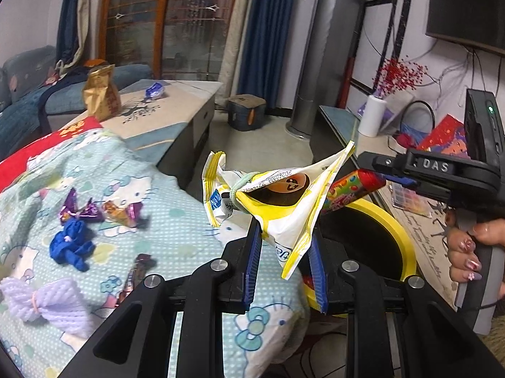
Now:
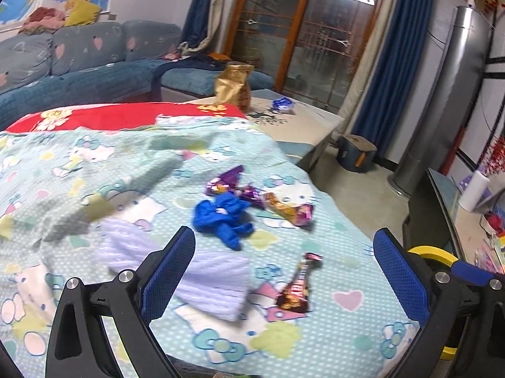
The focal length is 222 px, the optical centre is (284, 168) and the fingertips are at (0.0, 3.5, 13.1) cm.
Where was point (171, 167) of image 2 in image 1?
[34, 211]
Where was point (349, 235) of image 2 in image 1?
[186, 220]
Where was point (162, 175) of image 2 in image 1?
[30, 222]
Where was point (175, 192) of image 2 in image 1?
[42, 233]
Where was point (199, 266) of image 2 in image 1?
[49, 297]
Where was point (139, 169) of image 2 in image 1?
[14, 225]
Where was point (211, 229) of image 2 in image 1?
[63, 258]
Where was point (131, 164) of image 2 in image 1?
[10, 223]
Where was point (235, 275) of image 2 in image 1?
[69, 298]
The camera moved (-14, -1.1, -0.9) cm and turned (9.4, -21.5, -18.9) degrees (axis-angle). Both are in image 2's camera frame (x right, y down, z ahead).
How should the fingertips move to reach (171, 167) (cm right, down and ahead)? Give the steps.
Same point in image 1: (34, 211)
Lens distortion: too large to triangulate
Depth by eye: about 29.9 cm
Right of the camera: about -16.9 cm
Down from the camera: about -0.2 cm
From the fingertips = (right, down, depth) - fingertips = (-16.9, -0.2, 29.9) - (0.0, 3.5, 13.1) = (-16.9, -3.7, 16.8) cm
If I closed now, would that point be between the fingertips? no
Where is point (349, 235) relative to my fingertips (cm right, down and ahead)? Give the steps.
Same point in image 1: (186, 220)
Lens distortion: too large to triangulate
Depth by eye: about 29.4 cm
Right of the camera: about 9.2 cm
Down from the camera: about 9.5 cm
From the fingertips = (right, down, depth) - fingertips = (9.2, 9.5, 29.4) - (0.0, 3.5, 13.1) = (9.2, 6.0, 16.3) cm
If I closed now, would that point be between the fingertips? no
